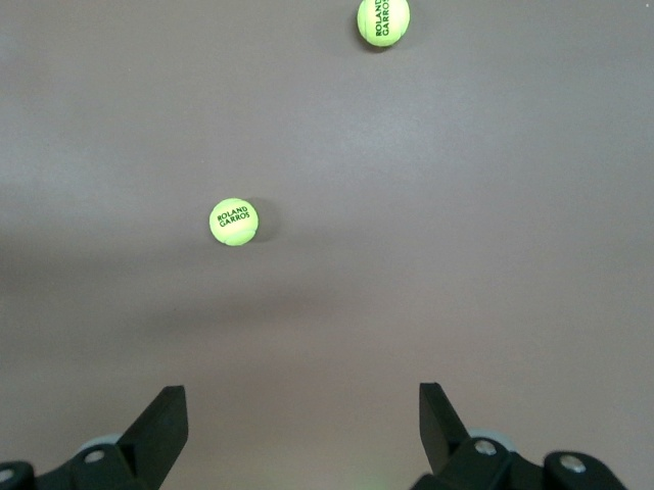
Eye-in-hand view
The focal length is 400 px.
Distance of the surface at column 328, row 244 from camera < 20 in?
No
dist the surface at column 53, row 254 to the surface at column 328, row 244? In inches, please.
16.7
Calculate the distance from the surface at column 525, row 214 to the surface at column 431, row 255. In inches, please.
6.1
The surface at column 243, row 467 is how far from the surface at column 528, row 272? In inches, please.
22.5
